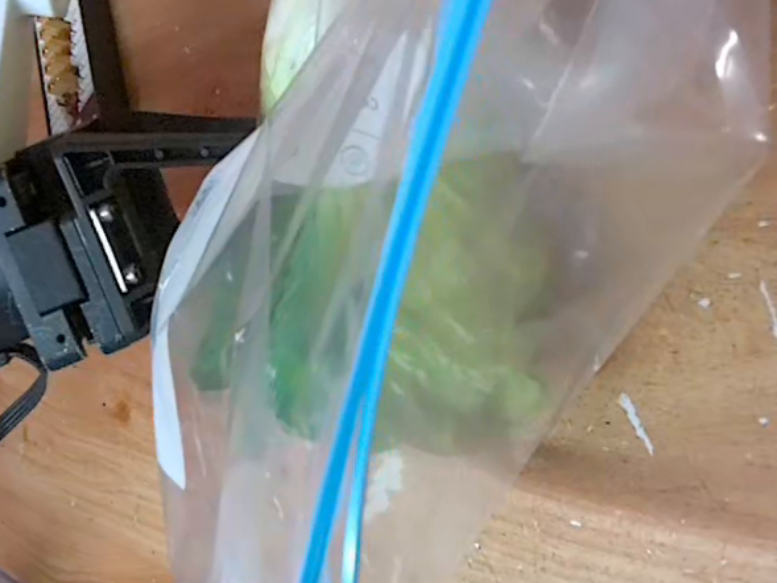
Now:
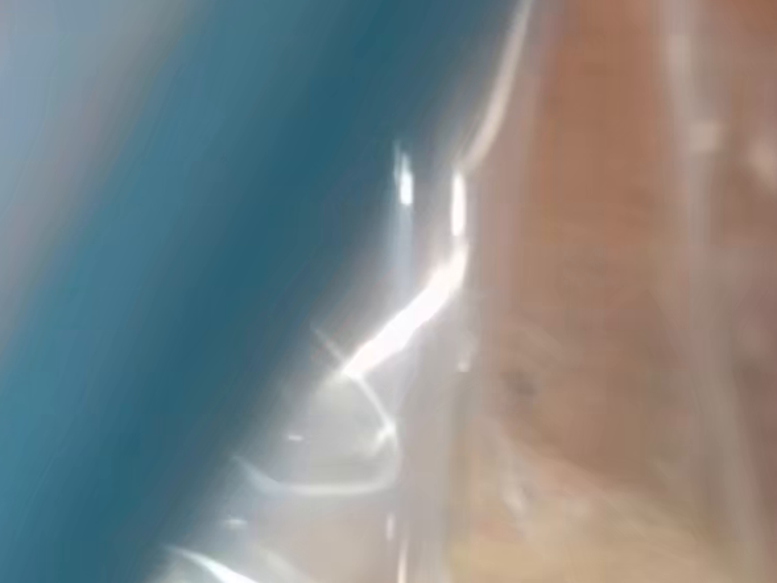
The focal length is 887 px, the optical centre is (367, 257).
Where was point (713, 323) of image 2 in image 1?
out of view
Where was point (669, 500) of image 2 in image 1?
out of view
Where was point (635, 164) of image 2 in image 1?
out of view
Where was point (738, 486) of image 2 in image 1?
out of view
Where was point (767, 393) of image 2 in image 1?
out of view
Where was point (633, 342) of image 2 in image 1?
out of view
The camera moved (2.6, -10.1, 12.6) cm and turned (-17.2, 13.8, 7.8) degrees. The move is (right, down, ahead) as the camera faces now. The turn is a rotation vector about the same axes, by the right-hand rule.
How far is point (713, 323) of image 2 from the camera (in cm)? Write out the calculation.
In image 1: out of view, so can't triangulate
Depth ≈ 10.9 cm
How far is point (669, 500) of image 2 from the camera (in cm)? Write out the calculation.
In image 1: out of view, so can't triangulate
Depth ≈ 11.7 cm
